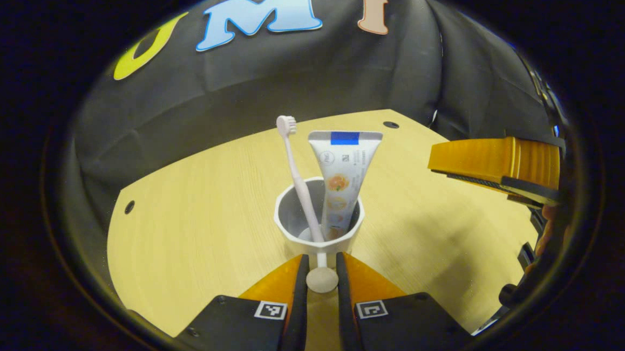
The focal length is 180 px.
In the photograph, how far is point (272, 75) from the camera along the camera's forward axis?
0.397 metres

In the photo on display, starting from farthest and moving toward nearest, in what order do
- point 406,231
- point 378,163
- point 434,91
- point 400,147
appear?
1. point 434,91
2. point 400,147
3. point 378,163
4. point 406,231

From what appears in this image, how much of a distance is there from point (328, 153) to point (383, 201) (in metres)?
0.230

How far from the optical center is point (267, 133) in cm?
52.3

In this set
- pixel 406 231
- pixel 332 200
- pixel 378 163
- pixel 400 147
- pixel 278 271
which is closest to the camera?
pixel 278 271

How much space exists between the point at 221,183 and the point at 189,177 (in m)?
0.132

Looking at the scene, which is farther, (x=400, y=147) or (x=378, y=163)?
(x=400, y=147)

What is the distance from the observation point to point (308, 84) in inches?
17.48

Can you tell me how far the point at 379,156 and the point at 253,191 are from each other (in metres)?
0.312

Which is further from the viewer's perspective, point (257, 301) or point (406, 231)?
point (406, 231)

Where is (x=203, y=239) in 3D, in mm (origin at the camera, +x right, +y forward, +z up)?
(-208, 253, -133)

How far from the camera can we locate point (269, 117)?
0.471 metres

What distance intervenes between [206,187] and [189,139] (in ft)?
0.707

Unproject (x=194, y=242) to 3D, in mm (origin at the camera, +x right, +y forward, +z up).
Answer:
(-230, 245, -143)

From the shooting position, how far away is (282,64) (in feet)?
1.257

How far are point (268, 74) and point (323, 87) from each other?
0.173 metres

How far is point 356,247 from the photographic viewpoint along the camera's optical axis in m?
0.237

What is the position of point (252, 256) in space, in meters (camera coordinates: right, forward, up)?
(-0.097, 0.233, -0.146)

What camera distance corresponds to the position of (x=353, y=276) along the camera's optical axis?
0.291ft

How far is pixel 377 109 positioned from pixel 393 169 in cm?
34.5

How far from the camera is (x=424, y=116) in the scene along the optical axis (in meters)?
0.653

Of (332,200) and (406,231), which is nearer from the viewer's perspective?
(332,200)

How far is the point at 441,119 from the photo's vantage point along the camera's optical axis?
603mm
